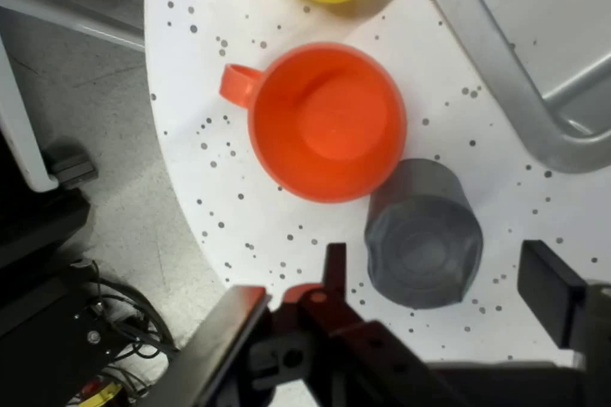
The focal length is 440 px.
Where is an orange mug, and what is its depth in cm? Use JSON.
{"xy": [334, 119], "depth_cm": 18.2}
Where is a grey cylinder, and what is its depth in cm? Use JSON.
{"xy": [425, 246], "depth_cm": 14.9}
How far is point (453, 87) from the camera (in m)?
0.186
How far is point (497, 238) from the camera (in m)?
0.204
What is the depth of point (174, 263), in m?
0.867
